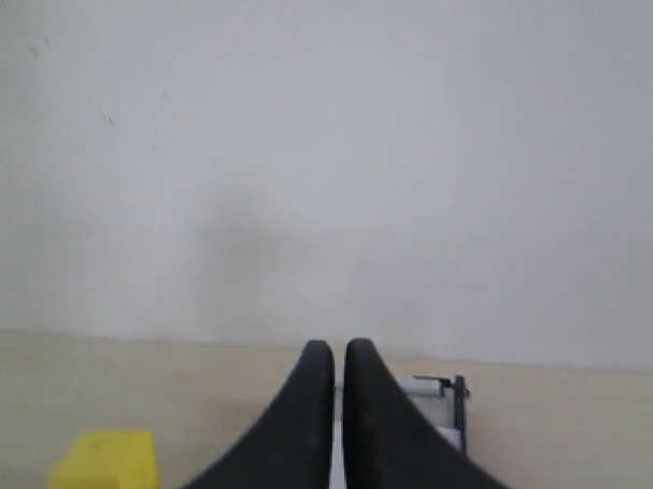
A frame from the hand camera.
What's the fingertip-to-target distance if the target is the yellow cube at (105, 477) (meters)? 0.393
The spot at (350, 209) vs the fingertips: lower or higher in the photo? higher
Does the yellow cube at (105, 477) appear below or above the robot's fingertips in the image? below
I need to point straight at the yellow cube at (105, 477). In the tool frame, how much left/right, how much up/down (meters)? 0.185 left, 0.258 down
